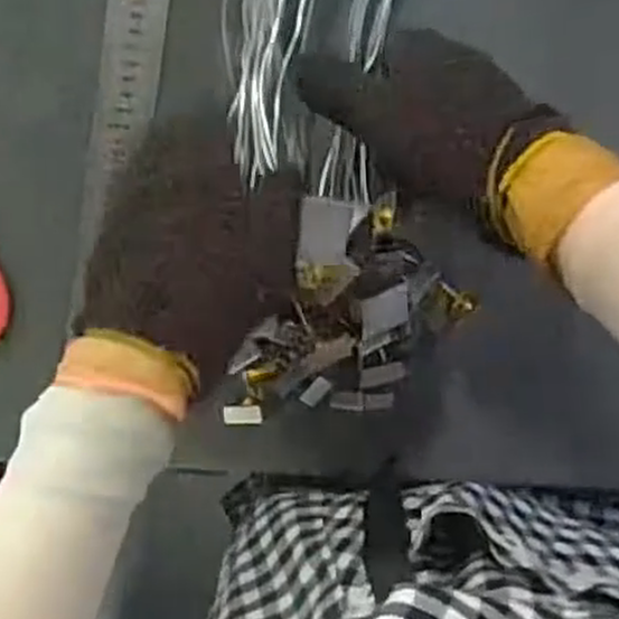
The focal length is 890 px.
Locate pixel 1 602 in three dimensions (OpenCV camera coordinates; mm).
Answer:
(-119, 112, 340)

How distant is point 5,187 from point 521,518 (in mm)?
371

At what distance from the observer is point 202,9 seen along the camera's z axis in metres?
0.539

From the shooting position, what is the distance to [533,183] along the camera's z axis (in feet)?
1.282

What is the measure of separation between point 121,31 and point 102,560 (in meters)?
0.316

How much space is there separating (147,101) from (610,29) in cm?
40.8

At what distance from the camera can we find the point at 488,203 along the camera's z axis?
1.341ft

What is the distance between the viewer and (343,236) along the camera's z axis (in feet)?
1.431

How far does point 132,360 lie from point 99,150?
22.8 cm

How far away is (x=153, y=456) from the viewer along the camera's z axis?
1.267ft

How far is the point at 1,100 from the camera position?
538 millimetres

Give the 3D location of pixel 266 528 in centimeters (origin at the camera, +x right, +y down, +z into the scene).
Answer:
(-2.9, 13.8, 57.8)

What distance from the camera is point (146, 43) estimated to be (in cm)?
52.9

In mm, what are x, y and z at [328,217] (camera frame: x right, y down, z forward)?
(8, -45, 434)

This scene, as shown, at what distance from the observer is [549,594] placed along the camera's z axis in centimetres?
43.9

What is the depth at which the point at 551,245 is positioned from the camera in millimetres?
389
